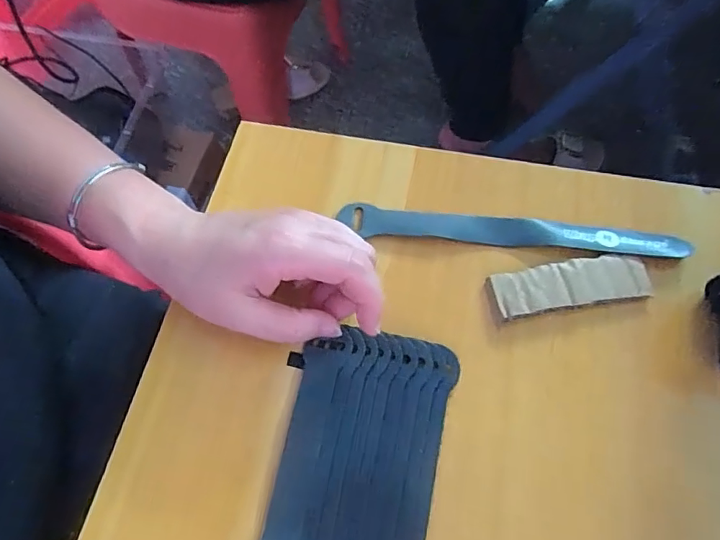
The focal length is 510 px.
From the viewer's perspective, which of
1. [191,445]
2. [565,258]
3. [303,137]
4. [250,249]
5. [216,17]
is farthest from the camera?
[216,17]

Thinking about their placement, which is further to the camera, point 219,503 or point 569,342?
point 569,342

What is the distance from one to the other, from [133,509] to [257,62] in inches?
26.20

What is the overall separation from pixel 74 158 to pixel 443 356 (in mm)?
230

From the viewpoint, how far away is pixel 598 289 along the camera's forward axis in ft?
0.97

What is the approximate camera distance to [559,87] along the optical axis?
39.07 inches

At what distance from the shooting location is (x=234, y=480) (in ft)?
0.87

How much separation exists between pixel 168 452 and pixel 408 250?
0.17 metres

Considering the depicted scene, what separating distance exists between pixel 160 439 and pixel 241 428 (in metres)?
0.04

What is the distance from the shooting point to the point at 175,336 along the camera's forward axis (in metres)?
0.28

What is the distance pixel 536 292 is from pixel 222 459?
0.636 feet

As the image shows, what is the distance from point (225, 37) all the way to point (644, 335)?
2.134 feet

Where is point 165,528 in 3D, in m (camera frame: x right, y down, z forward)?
(-0.097, 0.129, 0.250)

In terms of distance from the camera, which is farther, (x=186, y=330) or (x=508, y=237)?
(x=508, y=237)

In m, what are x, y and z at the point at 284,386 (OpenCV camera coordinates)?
(-0.042, 0.064, 0.279)

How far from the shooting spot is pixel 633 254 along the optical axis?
0.31 metres

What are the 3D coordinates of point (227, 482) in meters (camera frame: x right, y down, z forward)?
(-0.070, 0.111, 0.264)

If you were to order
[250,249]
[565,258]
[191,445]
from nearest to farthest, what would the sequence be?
1. [250,249]
2. [191,445]
3. [565,258]

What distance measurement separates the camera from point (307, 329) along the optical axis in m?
0.26

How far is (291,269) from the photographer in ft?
0.80

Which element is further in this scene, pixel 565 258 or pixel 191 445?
pixel 565 258

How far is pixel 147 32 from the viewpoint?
73.7 cm

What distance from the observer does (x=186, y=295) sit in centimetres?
26.3
